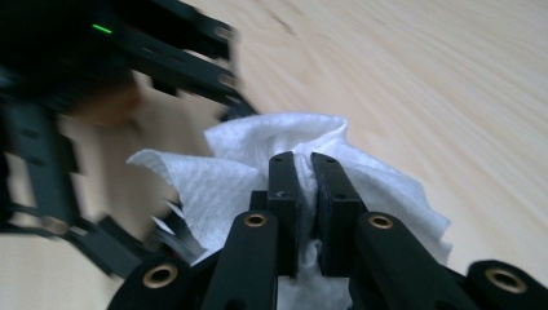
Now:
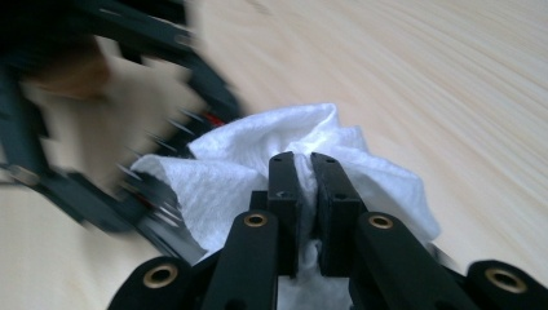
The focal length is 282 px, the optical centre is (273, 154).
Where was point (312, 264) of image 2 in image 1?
moved
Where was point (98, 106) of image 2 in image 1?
[126, 132]
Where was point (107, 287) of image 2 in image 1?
out of view
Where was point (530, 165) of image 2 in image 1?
out of view
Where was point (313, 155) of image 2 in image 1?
moved
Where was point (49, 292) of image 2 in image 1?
out of view
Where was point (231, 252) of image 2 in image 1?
on the gripper
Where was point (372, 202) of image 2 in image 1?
hidden
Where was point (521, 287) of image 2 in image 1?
on the gripper
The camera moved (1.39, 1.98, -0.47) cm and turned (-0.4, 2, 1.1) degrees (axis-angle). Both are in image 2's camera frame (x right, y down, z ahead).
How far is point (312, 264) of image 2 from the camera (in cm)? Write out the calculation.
In image 1: it moved, so can't triangulate
Estimated depth ≈ 8.1 cm
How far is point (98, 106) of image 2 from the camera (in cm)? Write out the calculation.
In image 1: (126, 132)
Lens distortion: small
With the camera's turn undone = (126, 132) rotated by (0.4, -2, -1.1) degrees = (113, 133)
Parallax in y = 133 - 106 = 27 px
Pixels from centre = 133 - 154 = -21 px
Depth = (focal length · move down - pixels from centre · move ahead) / parallax = (282 · 1.98 - (-21) · (-0.47)) / 27 = (558.36 - 9.87) / 27 = 548.49 / 27 = 20.3 cm
